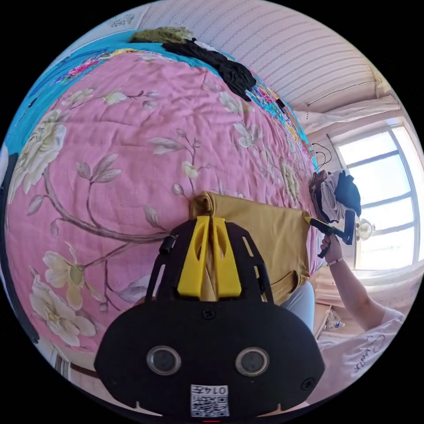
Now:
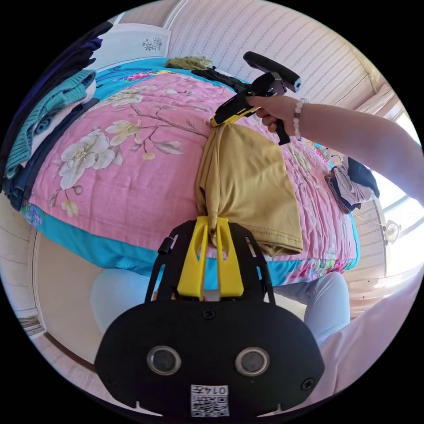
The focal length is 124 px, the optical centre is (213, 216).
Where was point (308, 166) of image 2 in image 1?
[298, 187]
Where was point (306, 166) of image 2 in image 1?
[296, 189]
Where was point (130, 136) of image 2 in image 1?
[83, 289]
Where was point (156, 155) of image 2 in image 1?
hidden
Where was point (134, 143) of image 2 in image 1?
[98, 302]
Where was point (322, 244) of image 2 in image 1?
hidden
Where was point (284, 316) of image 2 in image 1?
on the gripper
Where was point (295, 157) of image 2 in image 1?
[286, 182]
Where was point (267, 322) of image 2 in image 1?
on the gripper
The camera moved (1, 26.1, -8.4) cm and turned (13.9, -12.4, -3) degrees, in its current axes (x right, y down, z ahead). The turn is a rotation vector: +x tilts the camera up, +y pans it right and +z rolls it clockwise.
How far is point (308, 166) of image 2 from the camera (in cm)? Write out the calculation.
In image 1: (298, 187)
Lens distortion: too large to triangulate
Depth ≈ 50.8 cm
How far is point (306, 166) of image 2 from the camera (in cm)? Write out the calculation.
In image 1: (296, 189)
Lens distortion: too large to triangulate
Depth ≈ 49.2 cm
